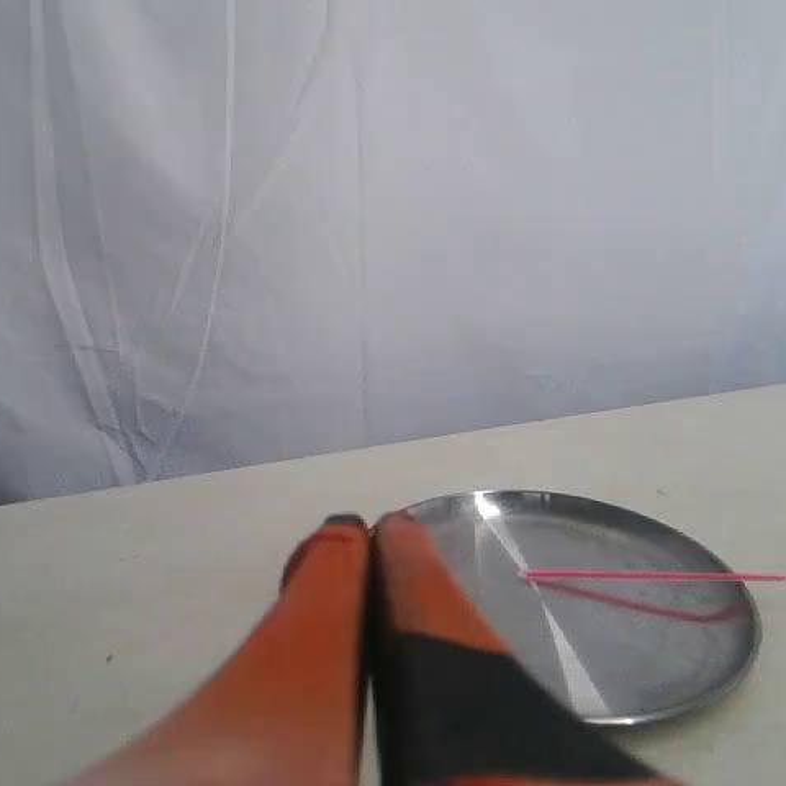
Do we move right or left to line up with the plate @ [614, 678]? right
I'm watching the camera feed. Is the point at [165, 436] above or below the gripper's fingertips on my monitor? above
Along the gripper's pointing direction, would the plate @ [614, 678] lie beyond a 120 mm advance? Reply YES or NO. YES
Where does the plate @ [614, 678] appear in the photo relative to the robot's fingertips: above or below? below
